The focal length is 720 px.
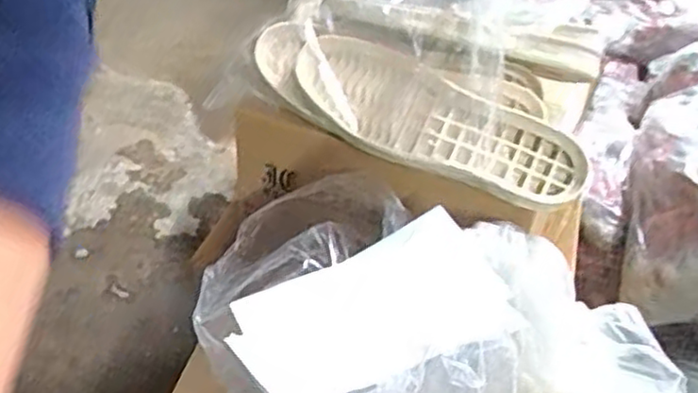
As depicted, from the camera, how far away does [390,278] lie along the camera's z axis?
2.104ft

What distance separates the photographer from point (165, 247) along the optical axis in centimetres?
148.9

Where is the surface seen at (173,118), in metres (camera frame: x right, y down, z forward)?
(-0.439, -0.194, 1.807)

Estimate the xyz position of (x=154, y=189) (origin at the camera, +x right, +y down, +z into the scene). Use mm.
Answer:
(-434, -16, 1614)

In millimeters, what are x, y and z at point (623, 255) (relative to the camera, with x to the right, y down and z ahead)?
(396, 85, 1044)

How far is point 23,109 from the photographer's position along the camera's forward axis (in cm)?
18.7

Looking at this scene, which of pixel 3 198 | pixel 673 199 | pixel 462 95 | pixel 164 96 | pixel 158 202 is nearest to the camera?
pixel 3 198

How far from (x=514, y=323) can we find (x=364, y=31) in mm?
322

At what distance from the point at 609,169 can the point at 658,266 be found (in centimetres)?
21.9

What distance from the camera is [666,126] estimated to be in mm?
1127

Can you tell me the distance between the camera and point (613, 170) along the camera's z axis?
3.634 ft

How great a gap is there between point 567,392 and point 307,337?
0.244 m

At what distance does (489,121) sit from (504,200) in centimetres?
7.9

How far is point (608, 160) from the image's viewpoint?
111.3 centimetres

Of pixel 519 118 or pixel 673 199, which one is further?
pixel 673 199

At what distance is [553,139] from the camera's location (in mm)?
702

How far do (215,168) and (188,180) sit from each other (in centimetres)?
8.3

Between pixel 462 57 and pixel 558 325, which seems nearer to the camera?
pixel 558 325

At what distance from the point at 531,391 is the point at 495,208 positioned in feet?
0.578

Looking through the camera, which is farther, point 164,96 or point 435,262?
point 164,96

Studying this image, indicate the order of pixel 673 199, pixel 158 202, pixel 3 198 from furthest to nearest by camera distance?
pixel 158 202 > pixel 673 199 > pixel 3 198

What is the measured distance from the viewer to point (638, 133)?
115.5 centimetres

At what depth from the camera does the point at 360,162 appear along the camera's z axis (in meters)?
0.727
